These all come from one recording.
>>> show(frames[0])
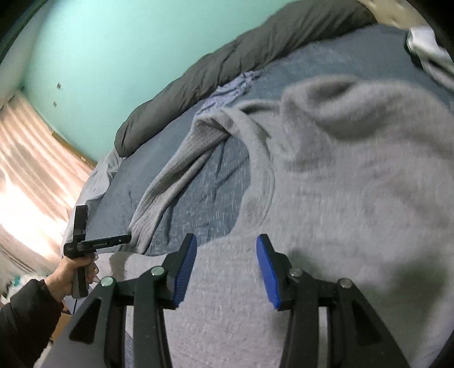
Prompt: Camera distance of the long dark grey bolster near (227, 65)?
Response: Its depth is about 63.2 centimeters.

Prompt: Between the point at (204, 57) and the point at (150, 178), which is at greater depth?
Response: The point at (204, 57) is deeper.

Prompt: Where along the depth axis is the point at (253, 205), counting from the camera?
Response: The camera is 22.0 centimeters from the point at (253, 205).

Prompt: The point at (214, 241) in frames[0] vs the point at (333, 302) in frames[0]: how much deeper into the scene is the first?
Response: Approximately 17.1 centimeters.

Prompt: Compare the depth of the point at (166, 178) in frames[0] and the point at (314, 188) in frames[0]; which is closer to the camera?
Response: Looks like the point at (314, 188) in frames[0].

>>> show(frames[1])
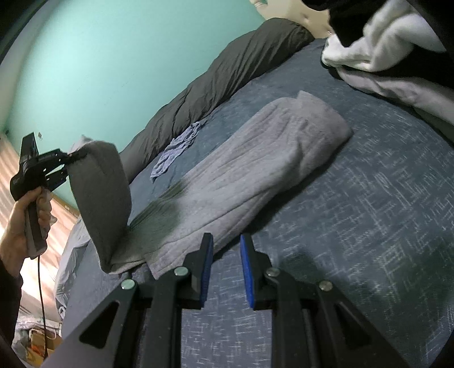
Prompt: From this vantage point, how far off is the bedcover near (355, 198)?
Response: Close to 13.5 centimeters.

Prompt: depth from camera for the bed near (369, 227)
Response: Around 11.1 centimeters.

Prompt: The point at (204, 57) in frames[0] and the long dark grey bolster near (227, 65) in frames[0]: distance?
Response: It's about 21.5 centimeters.

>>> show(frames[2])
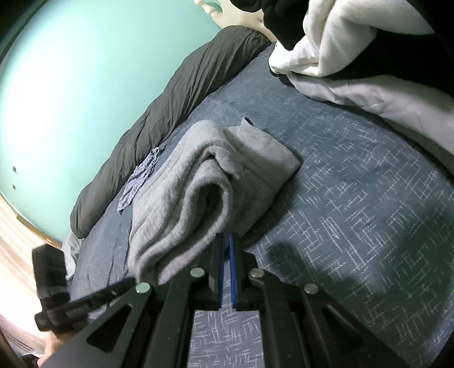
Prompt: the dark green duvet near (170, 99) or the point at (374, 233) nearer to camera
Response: The point at (374, 233) is the nearer one.

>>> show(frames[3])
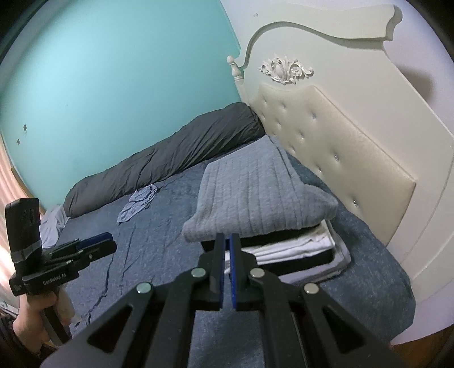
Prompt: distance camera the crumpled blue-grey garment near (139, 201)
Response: Depth: 95.6 centimeters.

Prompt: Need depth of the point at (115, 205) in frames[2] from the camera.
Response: 76.3 centimeters from the camera.

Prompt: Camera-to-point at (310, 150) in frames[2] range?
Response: I'd estimate 17.5 centimeters.

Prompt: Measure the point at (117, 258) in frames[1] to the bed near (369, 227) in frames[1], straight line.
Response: Just about 48.4 centimeters.

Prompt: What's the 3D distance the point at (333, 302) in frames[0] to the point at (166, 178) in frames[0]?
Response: They're about 40.7 centimeters apart.

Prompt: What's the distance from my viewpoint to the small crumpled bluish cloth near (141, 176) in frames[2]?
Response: It's roughly 66.2 centimeters from the lens.

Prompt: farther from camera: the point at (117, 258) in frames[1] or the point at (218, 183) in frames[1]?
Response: That would be the point at (117, 258) in frames[1].

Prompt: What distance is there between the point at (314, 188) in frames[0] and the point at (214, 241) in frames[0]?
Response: Close to 14.5 centimeters.

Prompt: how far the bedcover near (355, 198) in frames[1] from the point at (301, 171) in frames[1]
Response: Roughly 6.8 centimeters.

